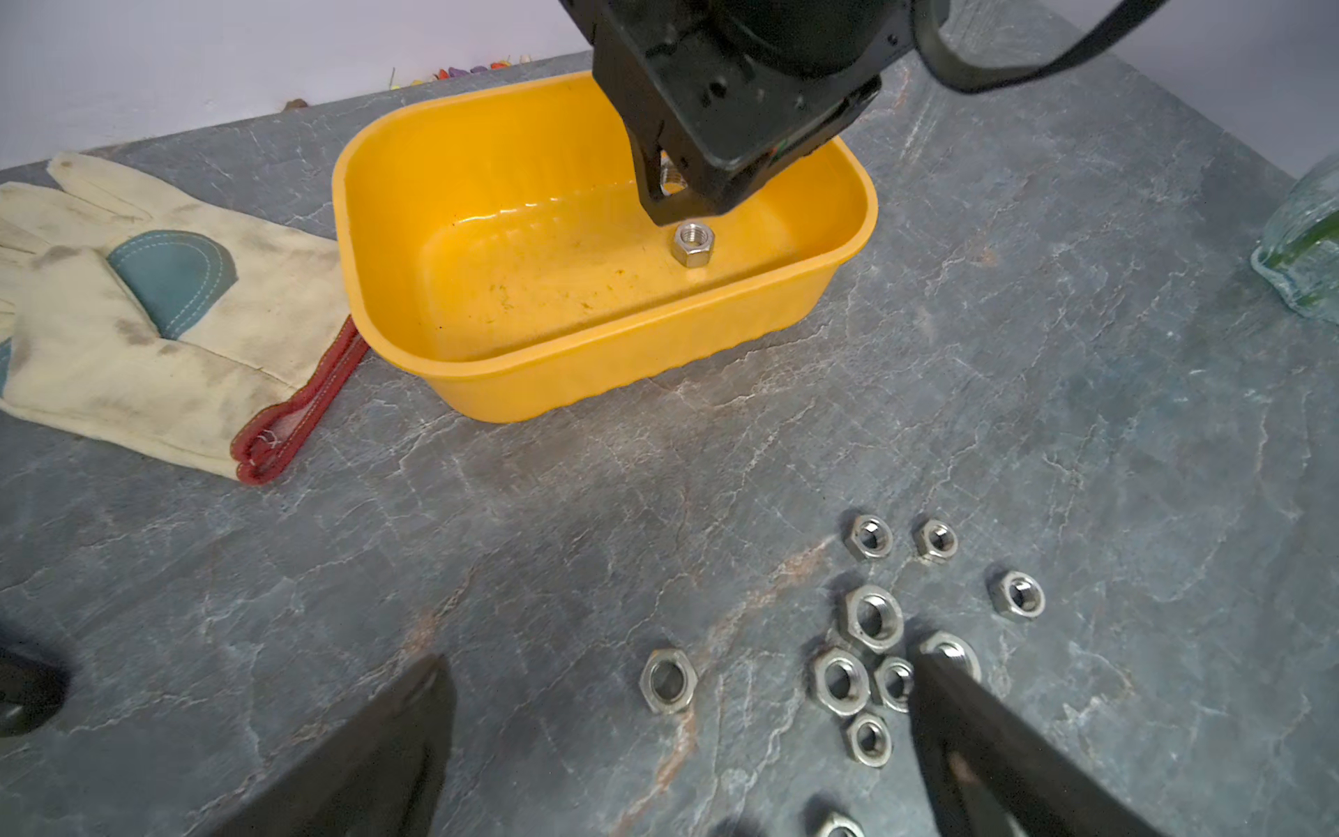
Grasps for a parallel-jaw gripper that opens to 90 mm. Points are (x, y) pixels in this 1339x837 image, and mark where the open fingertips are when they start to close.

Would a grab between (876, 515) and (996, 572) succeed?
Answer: No

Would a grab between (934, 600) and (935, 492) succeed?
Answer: Yes

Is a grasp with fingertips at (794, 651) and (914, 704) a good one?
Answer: Yes

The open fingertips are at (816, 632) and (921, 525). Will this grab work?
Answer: No

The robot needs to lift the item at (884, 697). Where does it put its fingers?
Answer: [[796, 723], [914, 601]]

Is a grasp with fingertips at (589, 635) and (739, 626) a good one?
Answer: No

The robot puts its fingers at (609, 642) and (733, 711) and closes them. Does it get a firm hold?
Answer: Yes

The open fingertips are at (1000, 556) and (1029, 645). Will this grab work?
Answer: Yes

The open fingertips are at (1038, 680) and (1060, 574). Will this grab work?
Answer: No

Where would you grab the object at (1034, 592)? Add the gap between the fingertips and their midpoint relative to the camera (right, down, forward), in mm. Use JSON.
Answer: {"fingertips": [[991, 550], [1037, 653]], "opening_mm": 42, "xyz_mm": [155, 80, 215]}

